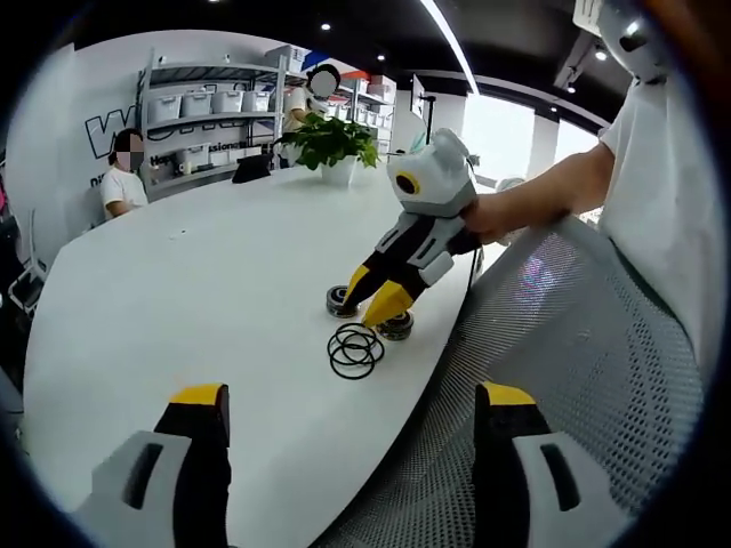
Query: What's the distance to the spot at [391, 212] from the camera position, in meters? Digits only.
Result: 0.658
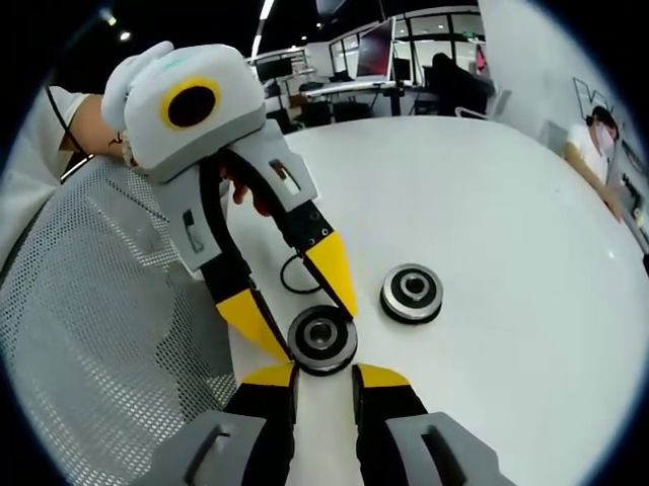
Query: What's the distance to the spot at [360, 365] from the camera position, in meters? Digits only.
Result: 0.104
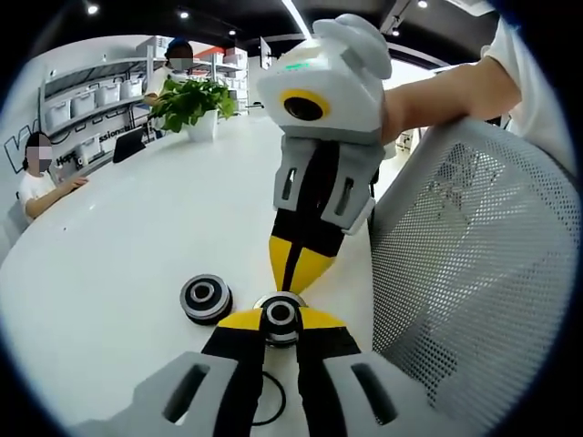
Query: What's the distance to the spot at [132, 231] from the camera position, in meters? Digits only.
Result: 0.221
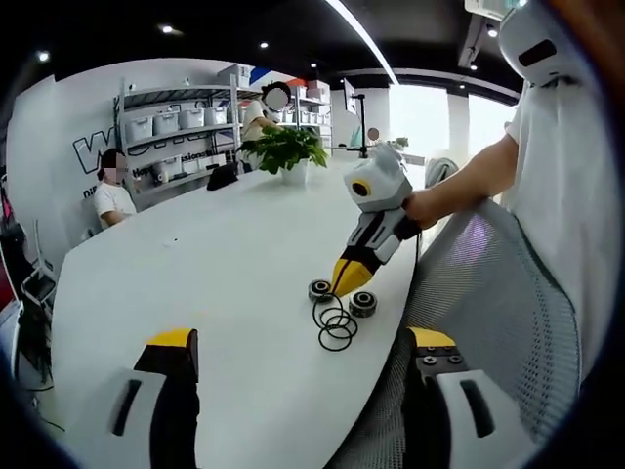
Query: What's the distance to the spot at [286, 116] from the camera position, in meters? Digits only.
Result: 3.355
